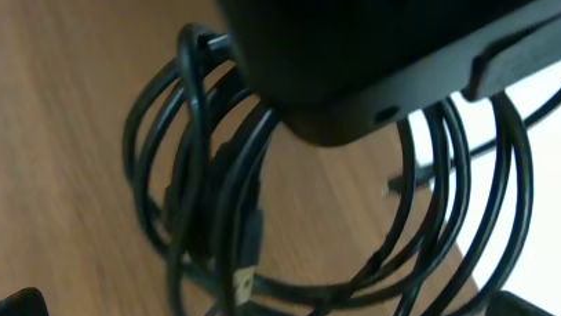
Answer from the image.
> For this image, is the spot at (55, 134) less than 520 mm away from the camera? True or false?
True.
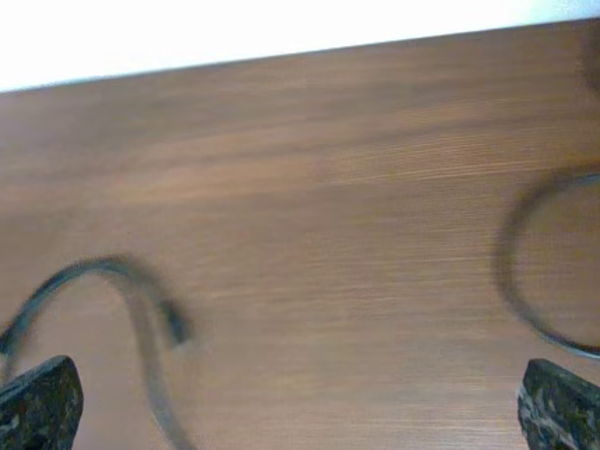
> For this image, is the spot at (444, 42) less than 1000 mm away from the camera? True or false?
True.
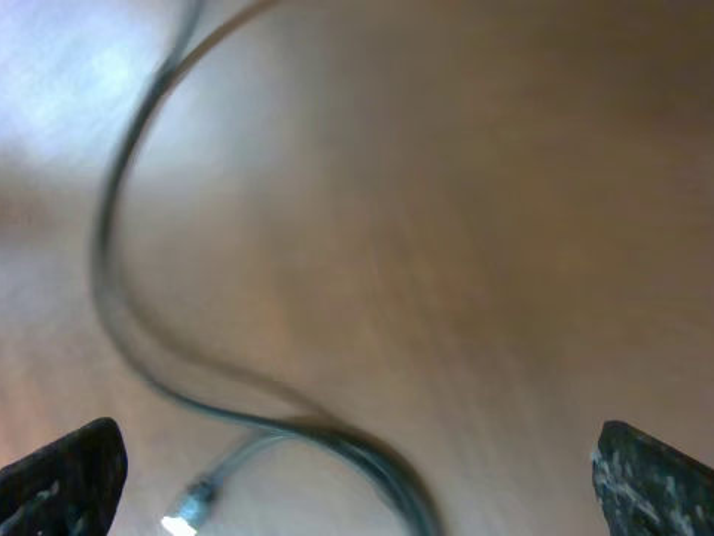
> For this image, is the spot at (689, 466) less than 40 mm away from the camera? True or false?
False.
